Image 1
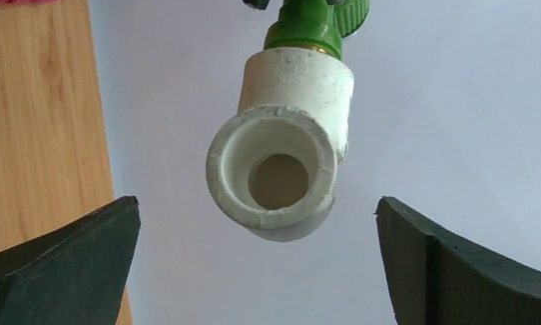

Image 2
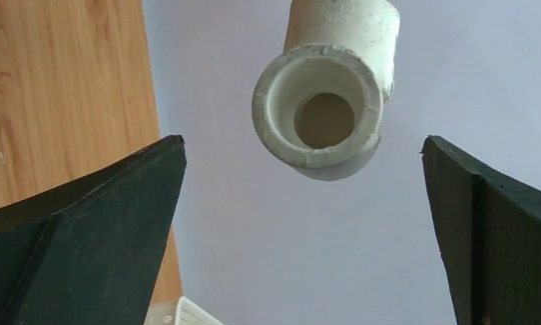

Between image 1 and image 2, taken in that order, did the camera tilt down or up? Down.
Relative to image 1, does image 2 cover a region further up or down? Down.
